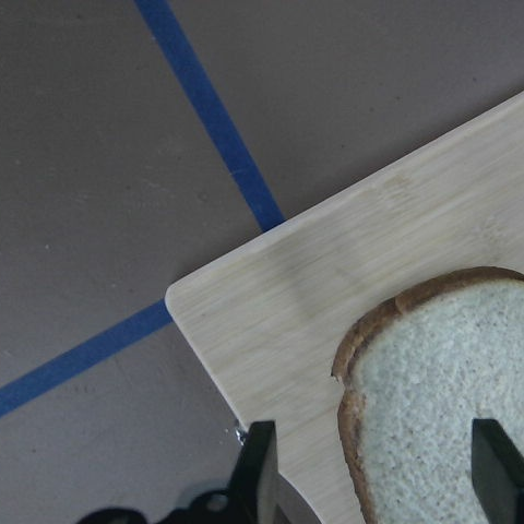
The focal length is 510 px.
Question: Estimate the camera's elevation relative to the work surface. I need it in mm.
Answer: 199

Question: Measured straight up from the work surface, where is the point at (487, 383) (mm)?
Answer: 26

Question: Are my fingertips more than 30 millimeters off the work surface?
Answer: Yes.

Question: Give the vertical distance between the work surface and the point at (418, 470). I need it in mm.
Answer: 25

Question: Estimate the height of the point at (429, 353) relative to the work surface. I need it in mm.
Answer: 25

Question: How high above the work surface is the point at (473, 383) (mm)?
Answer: 26

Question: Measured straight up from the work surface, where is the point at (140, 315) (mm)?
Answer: 0

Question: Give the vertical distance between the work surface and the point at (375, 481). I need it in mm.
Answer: 26

